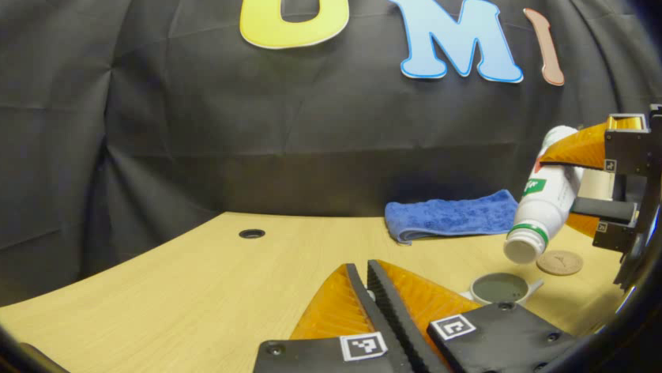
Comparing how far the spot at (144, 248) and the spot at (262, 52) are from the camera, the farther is the spot at (144, 248).
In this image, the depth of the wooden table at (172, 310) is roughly 22.9 cm.
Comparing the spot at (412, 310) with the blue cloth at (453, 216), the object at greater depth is the blue cloth at (453, 216).
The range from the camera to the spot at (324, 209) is 68.7 cm.
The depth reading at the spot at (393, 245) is 48.9 cm.
